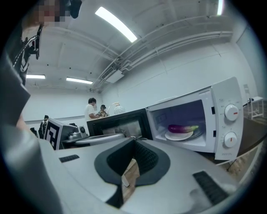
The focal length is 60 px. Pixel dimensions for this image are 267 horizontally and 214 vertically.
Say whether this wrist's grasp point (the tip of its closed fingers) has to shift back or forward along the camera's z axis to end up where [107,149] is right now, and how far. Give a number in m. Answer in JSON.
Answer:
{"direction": "back", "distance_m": 0.049}

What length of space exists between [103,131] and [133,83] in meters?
2.813

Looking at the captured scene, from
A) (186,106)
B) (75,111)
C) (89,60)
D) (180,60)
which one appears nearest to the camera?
(186,106)

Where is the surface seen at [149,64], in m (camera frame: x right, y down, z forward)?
(0.633, -1.725, 2.340)

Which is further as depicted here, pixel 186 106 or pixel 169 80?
pixel 169 80

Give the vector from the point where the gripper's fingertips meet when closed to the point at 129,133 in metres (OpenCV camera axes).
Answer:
(-0.017, 0.108, 0.240)

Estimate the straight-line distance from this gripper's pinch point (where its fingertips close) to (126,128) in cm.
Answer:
25.3

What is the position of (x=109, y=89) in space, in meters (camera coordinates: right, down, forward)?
(-1.666, -1.071, 3.983)

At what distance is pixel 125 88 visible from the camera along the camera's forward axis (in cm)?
315.1

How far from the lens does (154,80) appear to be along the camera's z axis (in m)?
2.296

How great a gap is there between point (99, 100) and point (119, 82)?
2.093m

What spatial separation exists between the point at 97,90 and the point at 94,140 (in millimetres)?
4778

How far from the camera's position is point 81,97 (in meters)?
3.296

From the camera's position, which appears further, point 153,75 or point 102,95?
point 102,95

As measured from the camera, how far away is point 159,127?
416mm

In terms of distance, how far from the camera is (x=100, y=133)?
0.289 meters

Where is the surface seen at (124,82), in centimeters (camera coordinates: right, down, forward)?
(-52.1, -123.5, 317.0)

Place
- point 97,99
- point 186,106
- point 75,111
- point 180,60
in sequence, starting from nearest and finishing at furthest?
point 186,106 < point 180,60 < point 75,111 < point 97,99

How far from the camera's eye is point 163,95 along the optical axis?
7.037 ft

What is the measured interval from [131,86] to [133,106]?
3.214 ft

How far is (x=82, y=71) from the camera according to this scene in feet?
7.686

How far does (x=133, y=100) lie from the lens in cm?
291.2

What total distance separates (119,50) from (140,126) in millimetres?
2891

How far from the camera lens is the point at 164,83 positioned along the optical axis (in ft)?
6.861

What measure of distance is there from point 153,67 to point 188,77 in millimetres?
1368

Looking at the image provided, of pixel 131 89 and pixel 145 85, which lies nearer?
pixel 145 85

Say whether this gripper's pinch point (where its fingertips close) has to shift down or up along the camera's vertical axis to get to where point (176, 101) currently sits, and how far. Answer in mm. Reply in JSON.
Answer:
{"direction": "up", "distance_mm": 70}
